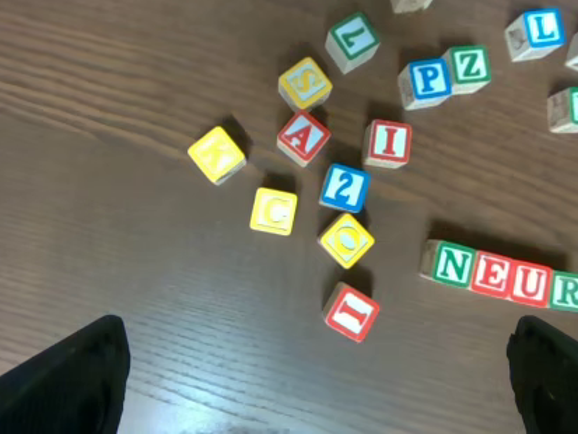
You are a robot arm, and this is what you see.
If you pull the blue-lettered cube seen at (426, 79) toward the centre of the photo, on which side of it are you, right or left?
left
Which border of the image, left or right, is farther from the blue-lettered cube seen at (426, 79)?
left
